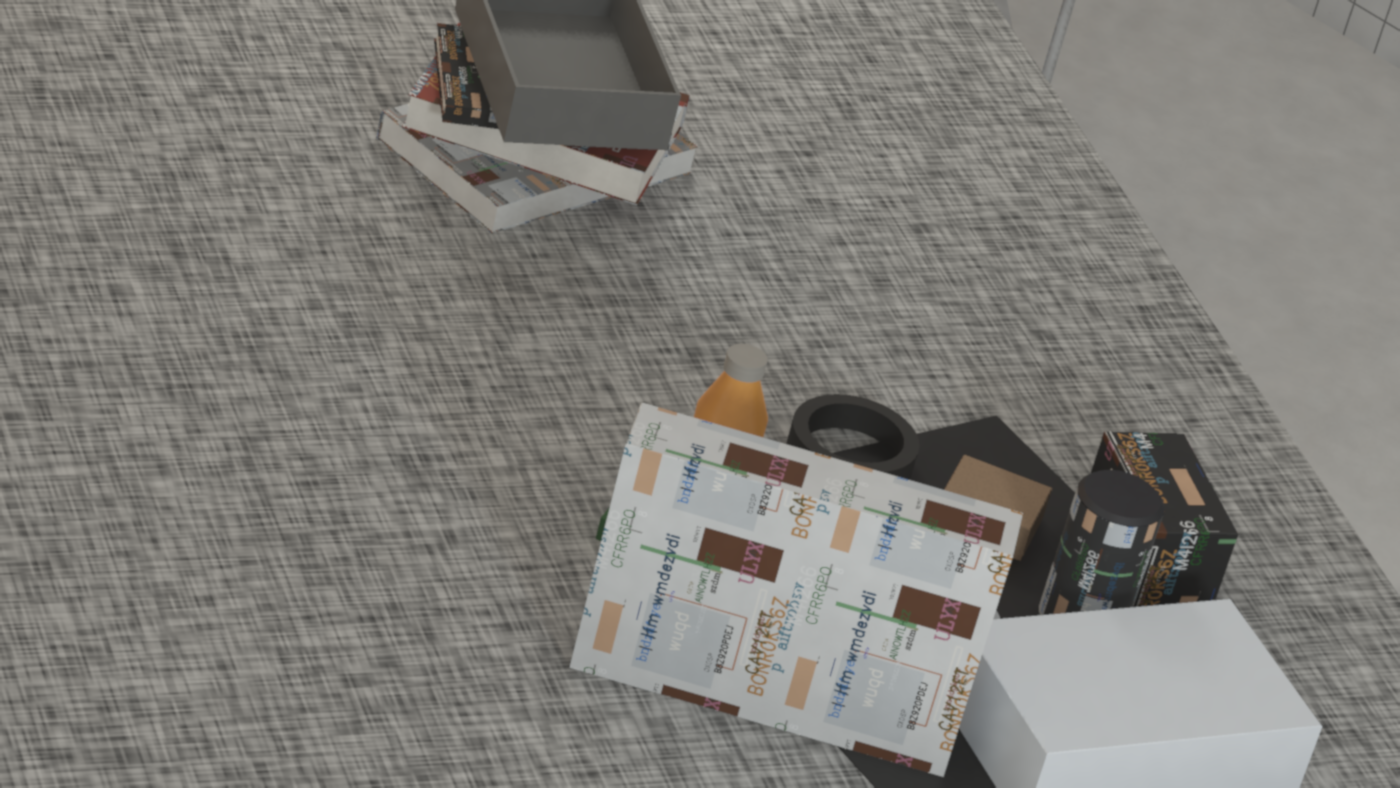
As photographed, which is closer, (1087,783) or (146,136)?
(1087,783)

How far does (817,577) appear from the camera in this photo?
3.156 m

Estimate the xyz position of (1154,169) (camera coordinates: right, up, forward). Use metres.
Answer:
(0.549, 0.271, 5.512)

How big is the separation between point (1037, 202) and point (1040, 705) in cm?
79.5

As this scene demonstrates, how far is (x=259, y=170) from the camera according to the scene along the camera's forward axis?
12.078ft

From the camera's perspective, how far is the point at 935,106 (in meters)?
3.995

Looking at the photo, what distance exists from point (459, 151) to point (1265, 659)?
0.830 meters

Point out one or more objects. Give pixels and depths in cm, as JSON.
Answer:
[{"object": "box", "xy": [1136, 702], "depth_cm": 323.0}, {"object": "bin", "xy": [572, 72], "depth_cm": 375.6}]

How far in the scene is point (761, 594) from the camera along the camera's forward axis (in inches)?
124.90

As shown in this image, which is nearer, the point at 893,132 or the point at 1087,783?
the point at 1087,783

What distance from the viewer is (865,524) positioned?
10.251 feet

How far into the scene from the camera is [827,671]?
3.197 meters

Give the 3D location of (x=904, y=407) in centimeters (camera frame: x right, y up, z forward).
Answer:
(16.1, -1.1, 360.0)

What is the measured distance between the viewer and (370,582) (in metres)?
3.272

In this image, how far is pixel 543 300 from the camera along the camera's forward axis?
3.615 meters

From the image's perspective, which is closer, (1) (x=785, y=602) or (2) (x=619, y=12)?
(1) (x=785, y=602)

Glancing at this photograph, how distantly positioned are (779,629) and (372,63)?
34.16 inches

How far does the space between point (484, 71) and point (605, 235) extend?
0.166 metres
